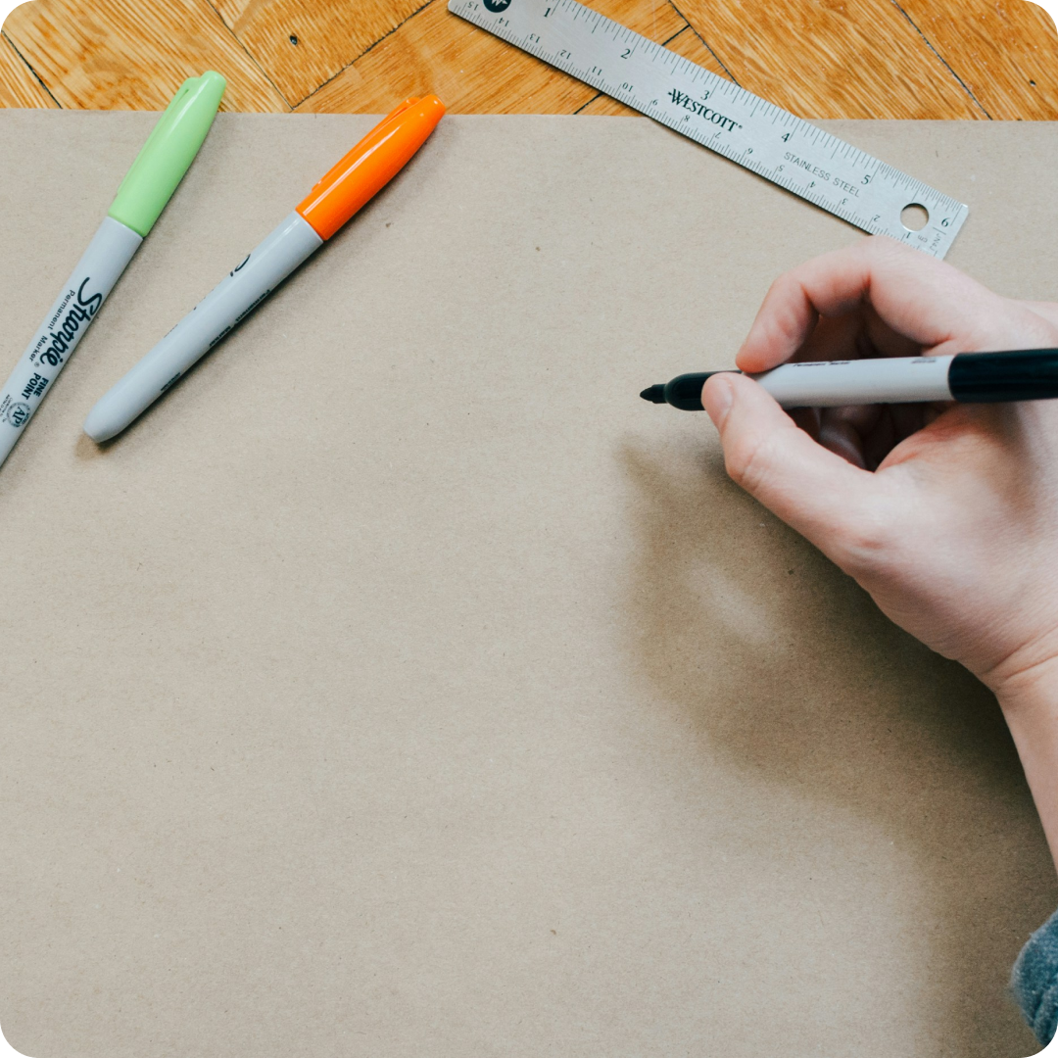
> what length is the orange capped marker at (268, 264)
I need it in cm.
Approximately 14 cm
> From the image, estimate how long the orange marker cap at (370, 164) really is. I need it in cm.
Approximately 5 cm
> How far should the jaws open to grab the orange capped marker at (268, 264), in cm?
Approximately 1 cm
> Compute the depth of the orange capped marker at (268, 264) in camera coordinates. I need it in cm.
Approximately 32 cm
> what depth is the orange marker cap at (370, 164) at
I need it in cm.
Approximately 32 cm
